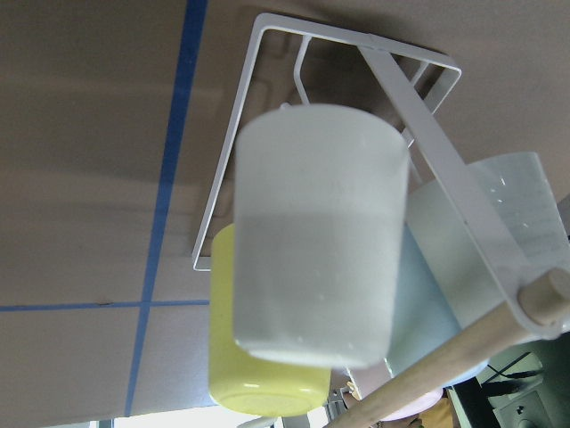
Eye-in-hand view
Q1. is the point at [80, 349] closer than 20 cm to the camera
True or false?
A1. False.

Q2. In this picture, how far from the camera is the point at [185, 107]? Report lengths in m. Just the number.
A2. 0.25

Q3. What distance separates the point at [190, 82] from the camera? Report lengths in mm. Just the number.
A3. 236

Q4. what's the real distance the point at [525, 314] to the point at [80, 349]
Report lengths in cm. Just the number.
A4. 48

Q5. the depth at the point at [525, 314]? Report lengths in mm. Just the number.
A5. 133

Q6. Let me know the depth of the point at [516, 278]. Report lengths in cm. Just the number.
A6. 14

